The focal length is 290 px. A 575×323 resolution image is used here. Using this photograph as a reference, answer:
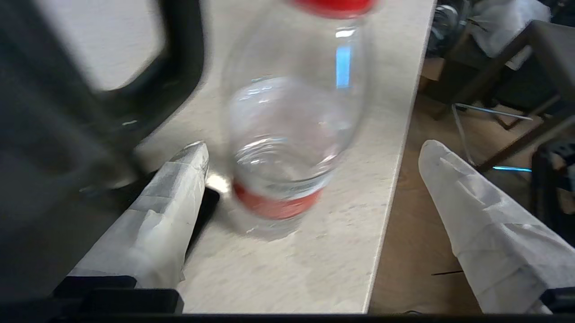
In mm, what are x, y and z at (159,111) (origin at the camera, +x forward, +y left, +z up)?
(163, 72, 30)

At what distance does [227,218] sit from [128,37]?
0.286 metres

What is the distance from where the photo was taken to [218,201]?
0.880 feet

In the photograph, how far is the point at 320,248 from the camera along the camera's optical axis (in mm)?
267

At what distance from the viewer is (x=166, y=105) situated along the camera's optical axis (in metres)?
0.163

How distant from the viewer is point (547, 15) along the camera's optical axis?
4.047 ft

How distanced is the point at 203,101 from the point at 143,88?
0.181m

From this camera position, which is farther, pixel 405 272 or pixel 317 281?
pixel 405 272

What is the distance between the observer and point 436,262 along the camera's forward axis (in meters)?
1.150

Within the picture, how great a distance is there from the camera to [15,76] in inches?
3.50

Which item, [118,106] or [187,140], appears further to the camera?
[187,140]

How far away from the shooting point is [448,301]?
108.7 cm

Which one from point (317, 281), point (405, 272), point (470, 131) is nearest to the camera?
point (317, 281)

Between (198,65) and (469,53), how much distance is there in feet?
5.482

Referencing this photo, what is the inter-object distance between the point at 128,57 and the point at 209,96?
0.123 metres

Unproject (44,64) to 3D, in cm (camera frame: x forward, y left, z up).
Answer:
(9.8, 8.2, 3.4)

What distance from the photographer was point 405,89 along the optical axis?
0.368 meters

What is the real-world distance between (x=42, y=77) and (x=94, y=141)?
0.124 feet

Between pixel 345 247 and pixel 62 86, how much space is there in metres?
0.236

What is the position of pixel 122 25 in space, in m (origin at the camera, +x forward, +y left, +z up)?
(0.388, 0.221, 0.187)

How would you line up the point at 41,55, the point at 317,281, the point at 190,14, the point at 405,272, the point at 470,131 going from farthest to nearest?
1. the point at 470,131
2. the point at 405,272
3. the point at 317,281
4. the point at 190,14
5. the point at 41,55

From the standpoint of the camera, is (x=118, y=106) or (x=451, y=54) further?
(x=451, y=54)

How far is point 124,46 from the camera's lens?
1.216 feet
